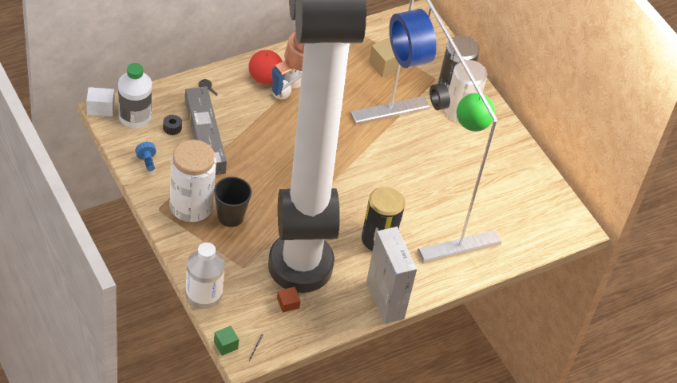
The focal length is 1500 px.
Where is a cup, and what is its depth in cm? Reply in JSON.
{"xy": [231, 200], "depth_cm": 278.6}
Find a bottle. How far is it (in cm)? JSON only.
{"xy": [204, 277], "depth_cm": 257.9}
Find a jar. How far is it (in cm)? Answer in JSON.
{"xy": [192, 180], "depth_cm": 266.8}
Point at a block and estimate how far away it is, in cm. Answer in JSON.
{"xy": [100, 101], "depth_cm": 287.6}
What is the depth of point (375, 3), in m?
4.17
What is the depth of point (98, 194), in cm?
359.2
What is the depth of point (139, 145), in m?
2.83
